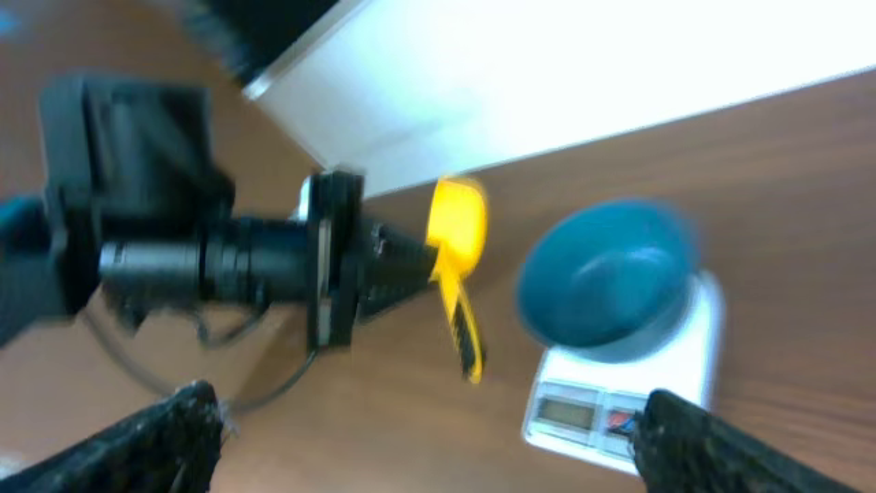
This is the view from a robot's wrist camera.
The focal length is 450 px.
Is the robot's tool lined up with the yellow scoop @ (457, 214), allowing 1 centimetre of error? True or false?
false
Moving forward 9.8 centimetres along where it's aimed, does the hand stay short of the yellow scoop @ (457, 214)? True or false?
true
how far r the fingers from the white scale @ (589, 396)
(in cm) Spell it out.
thirty-eight centimetres
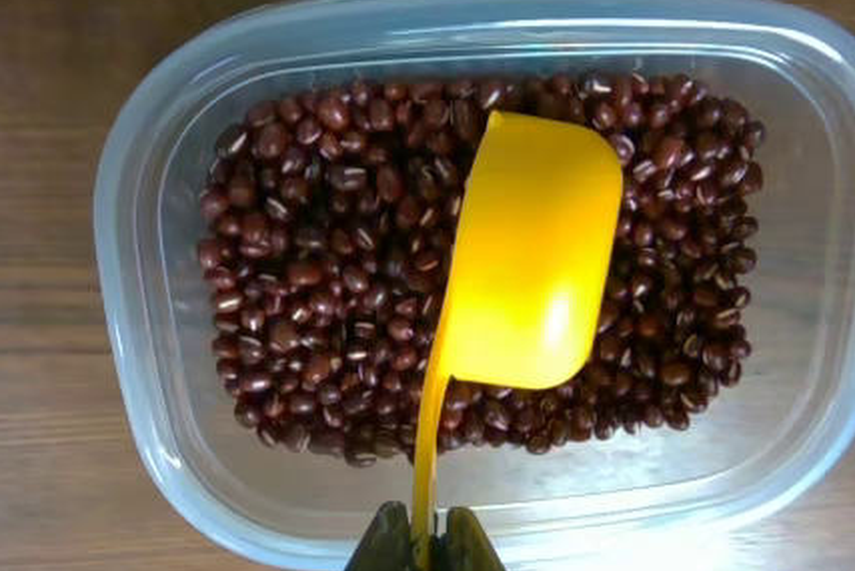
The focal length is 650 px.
Is the robot's tool lined up with the bowl @ (283, 503), allowing 4.5 centimetres of error? True or false?
false
Moving forward 20 centimetres along where it's aimed, does the hand stay short of the bowl @ (283, 503)? True or false?
false
